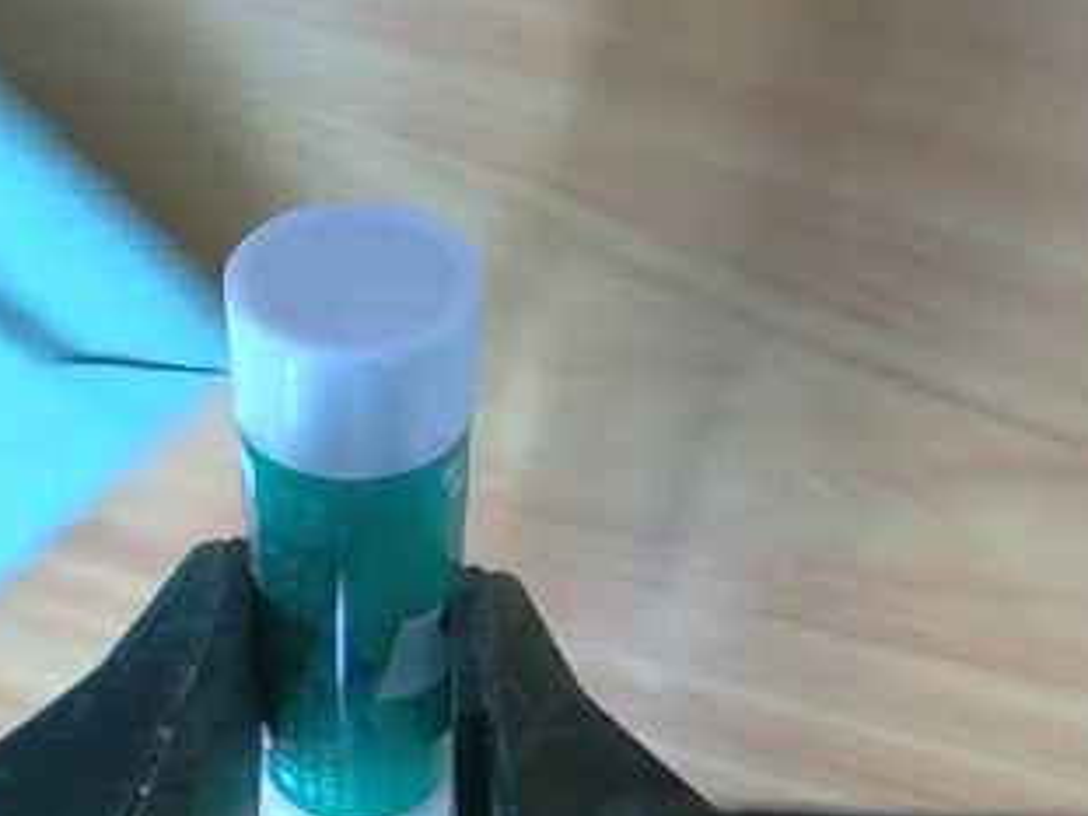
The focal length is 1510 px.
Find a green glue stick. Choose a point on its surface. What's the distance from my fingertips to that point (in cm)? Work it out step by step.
Where the fingertips would meet: at (362, 587), depth ≈ 14.9 cm
Green glue stick: at (355, 520), depth ≈ 11.7 cm
Forward = object depth - fingertip depth = 11.7 - 14.9 = -3.2 cm
Right of the fingertips ≈ 0.1 cm
Down from the fingertips ≈ -0.9 cm
Total distance = √(forward² + right² + down²) = √((-3.2)² + 0.1² + (-0.9)²) = 3.3 cm
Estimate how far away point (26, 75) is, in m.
0.174
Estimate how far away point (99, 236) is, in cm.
18.3
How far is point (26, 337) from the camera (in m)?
0.195
